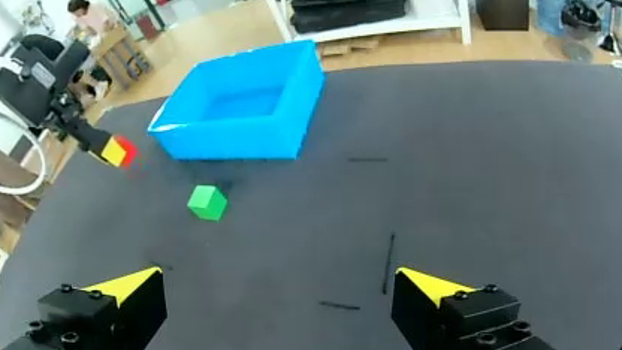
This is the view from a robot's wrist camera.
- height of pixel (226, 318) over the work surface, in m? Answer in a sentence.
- It's 0.000 m up.
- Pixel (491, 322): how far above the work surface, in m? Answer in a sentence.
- It's 0.178 m up.
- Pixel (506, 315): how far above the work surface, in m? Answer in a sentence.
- It's 0.177 m up.
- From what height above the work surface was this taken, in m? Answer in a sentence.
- It's 0.267 m up.
